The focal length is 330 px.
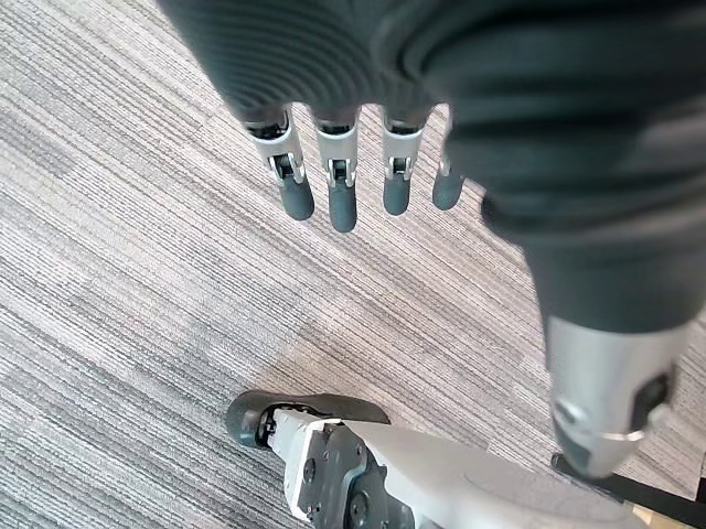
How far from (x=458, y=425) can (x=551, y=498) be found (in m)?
0.369

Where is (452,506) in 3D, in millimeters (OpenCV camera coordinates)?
(24, 64, 90)

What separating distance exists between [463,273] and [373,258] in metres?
0.132

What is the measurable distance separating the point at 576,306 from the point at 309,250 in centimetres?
38.4

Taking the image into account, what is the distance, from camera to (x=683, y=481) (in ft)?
1.626

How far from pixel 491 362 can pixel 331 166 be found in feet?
1.310

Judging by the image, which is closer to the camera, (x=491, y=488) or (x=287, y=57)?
(x=287, y=57)

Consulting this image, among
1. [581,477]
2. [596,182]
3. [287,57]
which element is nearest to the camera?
[596,182]

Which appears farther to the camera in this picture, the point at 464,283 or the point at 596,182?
the point at 464,283

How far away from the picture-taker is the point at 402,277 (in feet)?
1.460

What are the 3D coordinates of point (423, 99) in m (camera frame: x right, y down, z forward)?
(0.012, -0.034, 0.065)

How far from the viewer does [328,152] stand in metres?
0.135

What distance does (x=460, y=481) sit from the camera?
0.104 m

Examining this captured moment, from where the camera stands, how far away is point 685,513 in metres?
0.288

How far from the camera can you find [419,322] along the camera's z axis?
440mm

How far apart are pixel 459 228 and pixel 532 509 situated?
1.387ft

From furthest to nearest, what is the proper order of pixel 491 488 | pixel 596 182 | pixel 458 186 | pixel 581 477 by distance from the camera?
1. pixel 581 477
2. pixel 458 186
3. pixel 491 488
4. pixel 596 182

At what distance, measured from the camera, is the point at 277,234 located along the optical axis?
416 mm

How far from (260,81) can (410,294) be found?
38.7cm

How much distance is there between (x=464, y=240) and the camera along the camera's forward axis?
1.561 feet

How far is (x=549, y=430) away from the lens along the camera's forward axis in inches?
17.99

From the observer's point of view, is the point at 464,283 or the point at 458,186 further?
the point at 464,283

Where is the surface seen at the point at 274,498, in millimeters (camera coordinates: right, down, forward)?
(-100, 252, 369)
